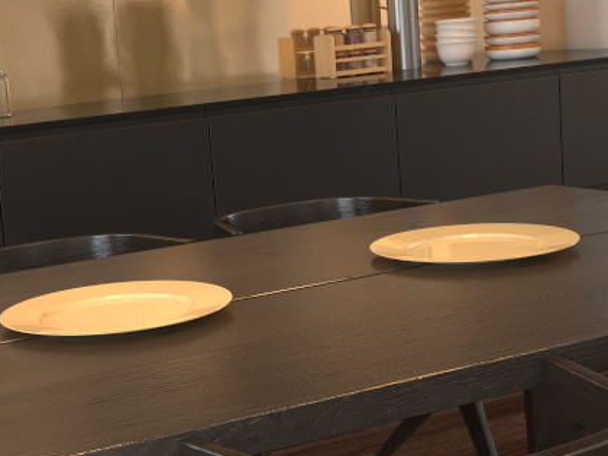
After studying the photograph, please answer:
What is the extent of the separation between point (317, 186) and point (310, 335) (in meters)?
2.09

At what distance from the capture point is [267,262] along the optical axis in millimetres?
2283

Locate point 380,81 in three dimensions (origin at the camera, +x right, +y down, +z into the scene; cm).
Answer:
(23, -44, 394)

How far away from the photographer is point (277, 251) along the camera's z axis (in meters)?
2.39

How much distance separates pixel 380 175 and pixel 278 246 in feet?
4.99

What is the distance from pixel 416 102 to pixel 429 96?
0.05 metres

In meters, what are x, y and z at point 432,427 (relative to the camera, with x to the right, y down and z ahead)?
(0.34, 0.53, 3.44)

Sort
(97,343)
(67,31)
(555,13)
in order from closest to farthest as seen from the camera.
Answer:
(97,343)
(67,31)
(555,13)

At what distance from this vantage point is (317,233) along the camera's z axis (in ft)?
8.36

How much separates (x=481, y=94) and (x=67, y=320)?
2.40m

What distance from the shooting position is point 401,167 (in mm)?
3954

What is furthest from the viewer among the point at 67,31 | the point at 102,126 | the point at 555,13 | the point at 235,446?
the point at 555,13

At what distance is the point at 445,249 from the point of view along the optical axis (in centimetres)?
228

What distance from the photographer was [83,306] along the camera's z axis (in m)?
2.02

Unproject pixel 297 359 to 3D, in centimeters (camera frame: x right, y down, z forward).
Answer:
(-1, 17, 162)

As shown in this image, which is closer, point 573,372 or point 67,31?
point 573,372

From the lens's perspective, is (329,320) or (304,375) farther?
(329,320)

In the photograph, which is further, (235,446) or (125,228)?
(125,228)

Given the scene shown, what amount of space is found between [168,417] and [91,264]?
1021 millimetres

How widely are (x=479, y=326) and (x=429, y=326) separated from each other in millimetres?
67

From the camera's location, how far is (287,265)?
2.24m

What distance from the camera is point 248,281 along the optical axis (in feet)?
6.99

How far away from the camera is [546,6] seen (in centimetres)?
505
